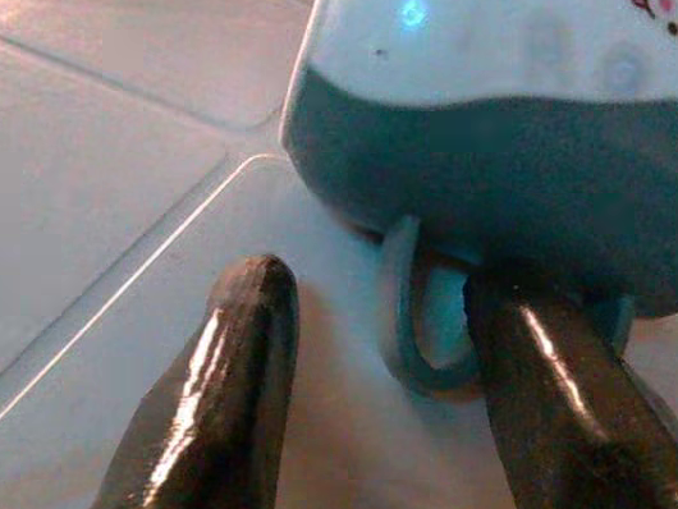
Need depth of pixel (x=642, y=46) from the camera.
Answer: ~3.2in
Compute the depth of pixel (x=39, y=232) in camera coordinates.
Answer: ~4.3in
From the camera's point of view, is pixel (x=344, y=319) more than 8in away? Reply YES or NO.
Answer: NO
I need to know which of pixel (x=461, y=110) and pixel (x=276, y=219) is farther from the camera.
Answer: Pixel (x=276, y=219)
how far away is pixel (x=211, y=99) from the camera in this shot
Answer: ~6.1in
